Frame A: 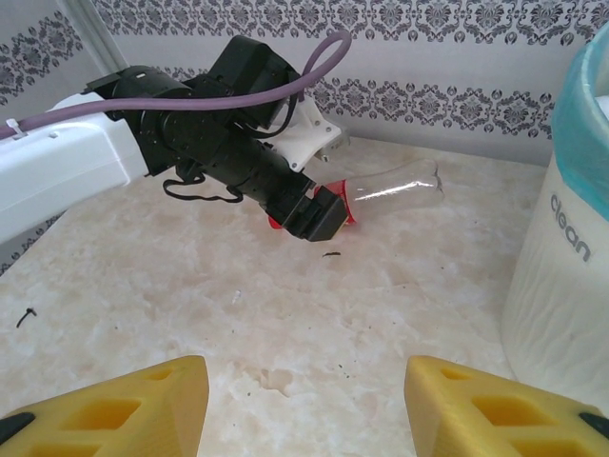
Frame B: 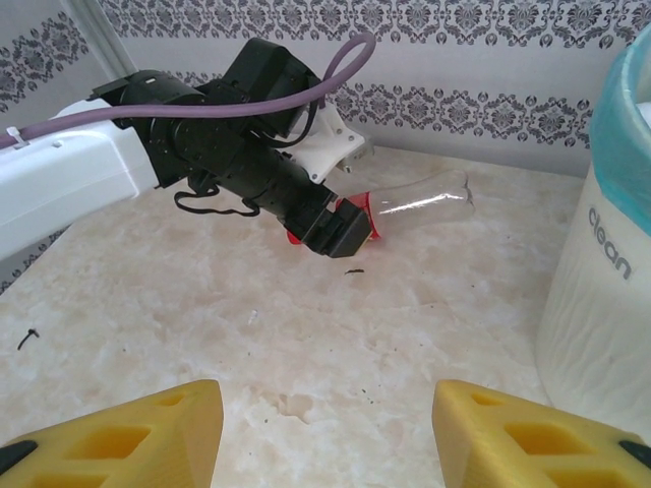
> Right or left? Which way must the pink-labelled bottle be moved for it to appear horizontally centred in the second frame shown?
left
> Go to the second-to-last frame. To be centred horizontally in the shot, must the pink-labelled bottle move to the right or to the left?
left
